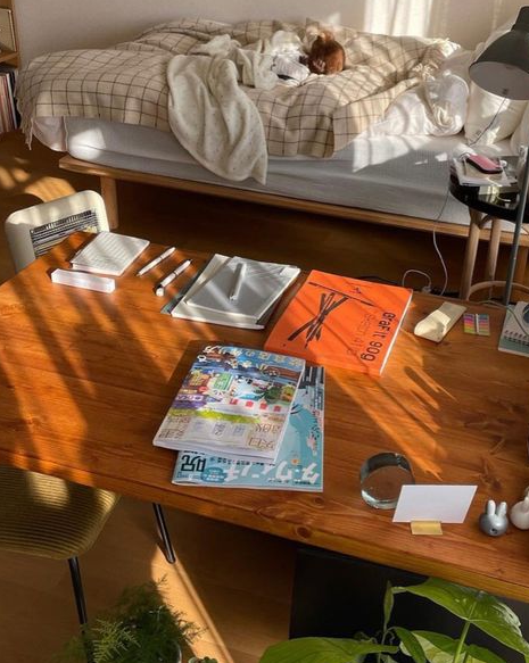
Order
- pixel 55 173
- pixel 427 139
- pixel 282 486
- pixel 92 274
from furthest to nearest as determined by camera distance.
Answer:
pixel 55 173 → pixel 427 139 → pixel 92 274 → pixel 282 486

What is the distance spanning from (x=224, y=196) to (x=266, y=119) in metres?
0.40

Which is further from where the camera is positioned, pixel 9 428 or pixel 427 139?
pixel 427 139

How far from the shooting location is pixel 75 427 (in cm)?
152

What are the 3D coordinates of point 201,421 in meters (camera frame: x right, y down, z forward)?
(-0.11, 0.16, 1.51)

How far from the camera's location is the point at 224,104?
11.2ft

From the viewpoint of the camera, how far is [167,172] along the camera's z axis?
365 cm

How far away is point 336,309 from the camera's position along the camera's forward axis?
186cm

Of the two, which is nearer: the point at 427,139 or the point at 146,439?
the point at 146,439

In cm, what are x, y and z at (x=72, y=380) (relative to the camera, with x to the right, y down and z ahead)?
(-37, 9, 164)

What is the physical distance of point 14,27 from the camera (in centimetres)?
492

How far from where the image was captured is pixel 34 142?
4.70m

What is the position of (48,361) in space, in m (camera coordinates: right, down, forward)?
(-0.42, 0.06, 1.69)

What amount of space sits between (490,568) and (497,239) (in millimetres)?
1844

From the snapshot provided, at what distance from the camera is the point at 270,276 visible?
197 centimetres

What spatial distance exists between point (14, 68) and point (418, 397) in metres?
4.13

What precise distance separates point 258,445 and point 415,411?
12.3 inches

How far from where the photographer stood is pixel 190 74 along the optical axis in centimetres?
354

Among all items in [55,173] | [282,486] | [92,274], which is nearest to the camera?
[282,486]

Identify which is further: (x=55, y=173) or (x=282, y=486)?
(x=55, y=173)

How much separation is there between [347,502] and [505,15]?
3580 millimetres

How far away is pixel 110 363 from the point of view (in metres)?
1.69

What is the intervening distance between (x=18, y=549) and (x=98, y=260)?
66cm
